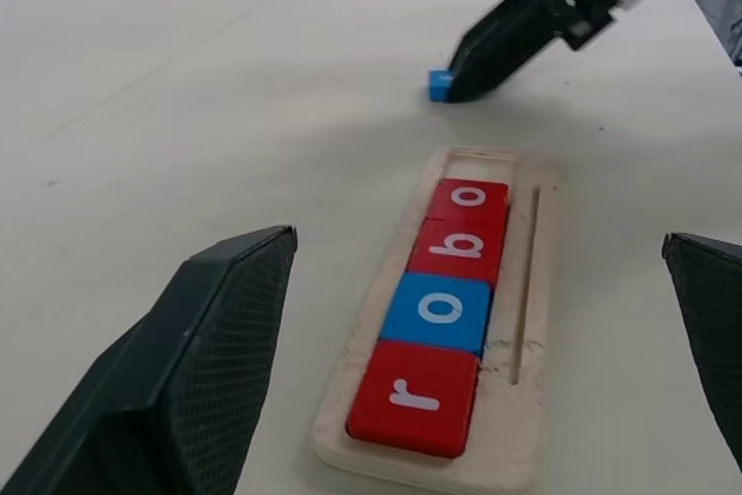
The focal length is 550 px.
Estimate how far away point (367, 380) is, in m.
0.144
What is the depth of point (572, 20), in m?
0.274
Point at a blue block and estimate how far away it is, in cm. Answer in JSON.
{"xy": [435, 309], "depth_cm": 16.5}
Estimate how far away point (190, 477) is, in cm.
6.0
